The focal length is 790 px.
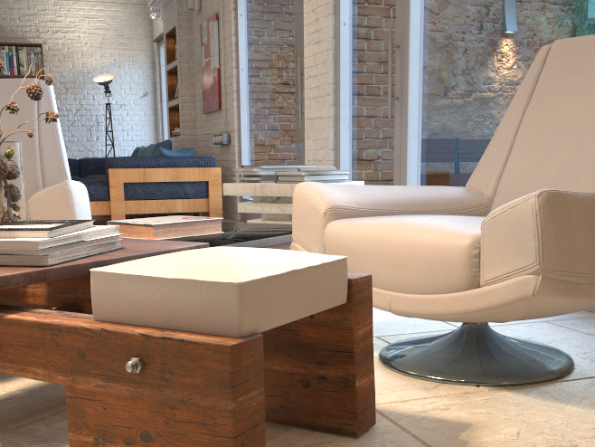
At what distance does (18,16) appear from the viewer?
453 inches

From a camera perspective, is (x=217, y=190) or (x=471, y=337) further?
(x=217, y=190)

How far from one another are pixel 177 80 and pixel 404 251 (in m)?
8.64

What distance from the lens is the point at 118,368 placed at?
1418 millimetres

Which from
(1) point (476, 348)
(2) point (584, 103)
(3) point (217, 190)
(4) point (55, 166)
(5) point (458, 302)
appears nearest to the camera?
(5) point (458, 302)

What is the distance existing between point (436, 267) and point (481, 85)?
219 cm

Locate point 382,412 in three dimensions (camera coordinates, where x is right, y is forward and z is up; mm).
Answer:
(209, 1883, -459)

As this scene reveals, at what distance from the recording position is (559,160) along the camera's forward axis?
2.52 meters

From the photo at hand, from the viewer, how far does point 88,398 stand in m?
1.47

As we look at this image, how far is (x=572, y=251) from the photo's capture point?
5.90 feet

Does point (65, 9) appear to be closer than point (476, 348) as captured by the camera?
No

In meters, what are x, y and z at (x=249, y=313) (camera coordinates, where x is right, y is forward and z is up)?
(-0.08, 1.35, -0.15)

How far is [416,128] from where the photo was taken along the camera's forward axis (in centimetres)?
459

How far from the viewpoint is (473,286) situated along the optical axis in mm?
1918

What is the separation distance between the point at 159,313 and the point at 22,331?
1.06ft

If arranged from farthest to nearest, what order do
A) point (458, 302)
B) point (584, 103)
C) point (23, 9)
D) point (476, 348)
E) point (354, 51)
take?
point (23, 9) → point (354, 51) → point (584, 103) → point (476, 348) → point (458, 302)

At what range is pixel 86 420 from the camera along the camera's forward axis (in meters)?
1.47

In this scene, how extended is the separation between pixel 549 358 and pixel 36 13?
10.8 m

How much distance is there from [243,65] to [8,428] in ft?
21.0

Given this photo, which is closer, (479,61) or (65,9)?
(479,61)

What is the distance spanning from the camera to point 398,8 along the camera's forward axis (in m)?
4.65

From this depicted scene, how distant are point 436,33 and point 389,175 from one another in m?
0.94

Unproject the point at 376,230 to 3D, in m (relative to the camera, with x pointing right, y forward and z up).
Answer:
(0.22, 2.19, -0.02)
